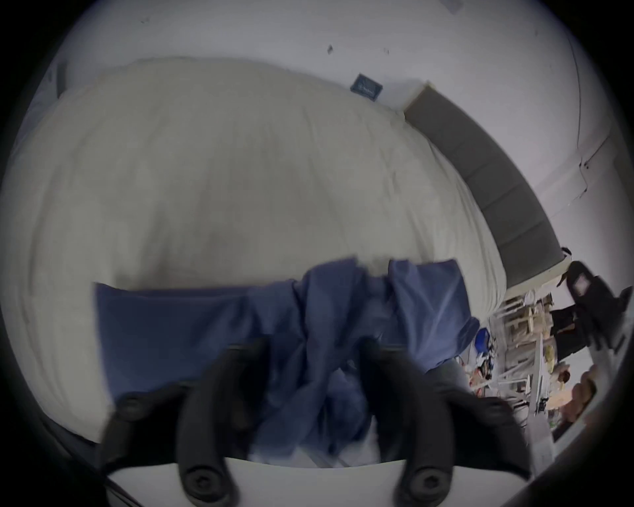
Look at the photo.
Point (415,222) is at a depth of 329 mm.
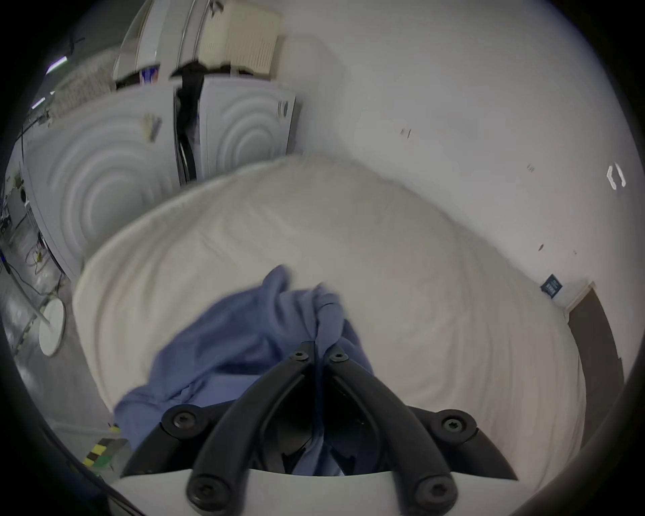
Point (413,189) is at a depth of 881 mm.
